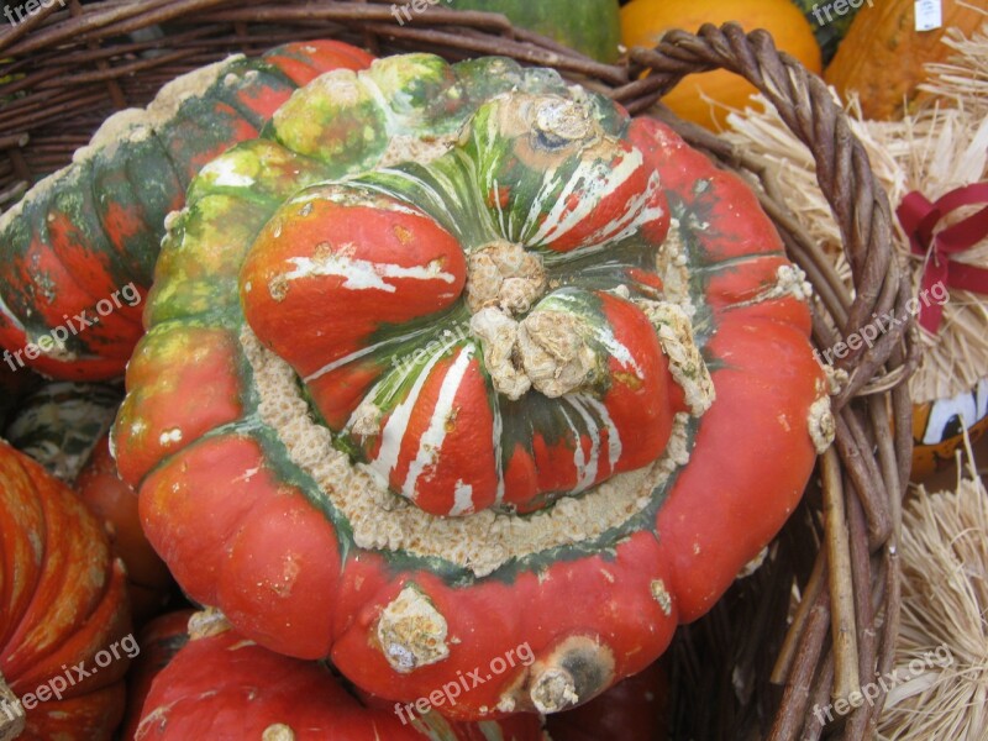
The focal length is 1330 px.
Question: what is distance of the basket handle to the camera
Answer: Around 52.1 cm.

